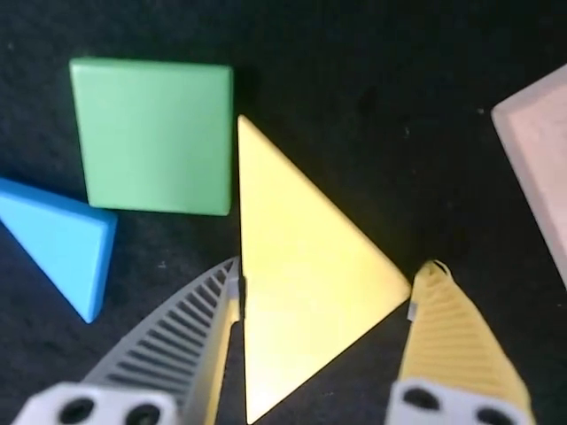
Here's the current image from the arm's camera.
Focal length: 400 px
Q1. If a robot asked for the item further right, in the camera's view, chose wrongly, which did it take, the light blue triangle at pixel (x=67, y=235) or the yellow triangle at pixel (x=302, y=274)?
A1. the light blue triangle

Q2. If you numbered the light blue triangle at pixel (x=67, y=235) and the green square from left to right, which would get number 1: the light blue triangle at pixel (x=67, y=235) or the green square?
A2. the light blue triangle

Q3. If I pad the canvas so the green square ends up centred, which side needs the extra padding, right or left?
A3. left

Q4. Using top-left origin pixel coordinates, which of the light blue triangle at pixel (x=67, y=235) or the green square has the maximum vertical coordinate?
A4. the light blue triangle

